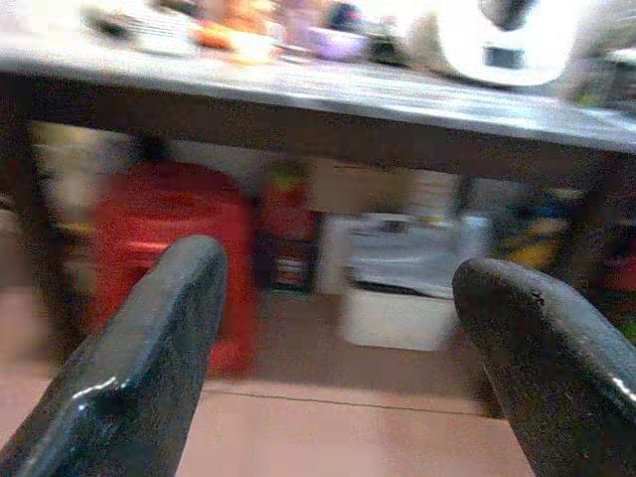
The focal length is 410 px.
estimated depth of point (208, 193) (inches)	34.3
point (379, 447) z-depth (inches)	35.2
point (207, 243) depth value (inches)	3.6
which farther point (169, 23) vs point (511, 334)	point (169, 23)
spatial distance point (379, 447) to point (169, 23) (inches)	37.4
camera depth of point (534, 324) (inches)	2.9
